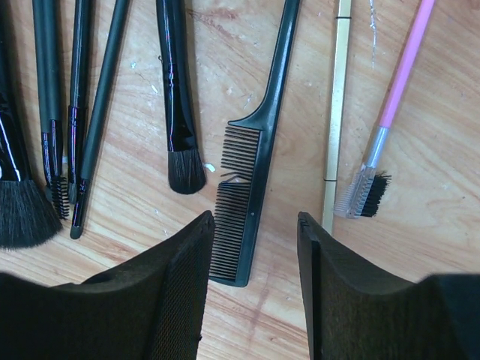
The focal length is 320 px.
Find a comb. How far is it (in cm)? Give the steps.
Pixel: (249, 140)
Endpoints: (225, 135), (272, 144)
Size in the image = sqrt((272 - 225)^2 + (144 - 135)^2) = 48 px
Real size ≈ 2.4 cm
Distance = focal length * real size / size in the image = 320 * 2.4 / 48 = 16.0 cm
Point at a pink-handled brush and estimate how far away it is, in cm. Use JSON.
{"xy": [359, 202], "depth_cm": 16.3}
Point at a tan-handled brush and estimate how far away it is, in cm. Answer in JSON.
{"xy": [343, 15], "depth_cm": 13.8}
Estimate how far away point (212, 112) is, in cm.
15.7
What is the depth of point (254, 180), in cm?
16.6
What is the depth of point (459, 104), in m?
0.150
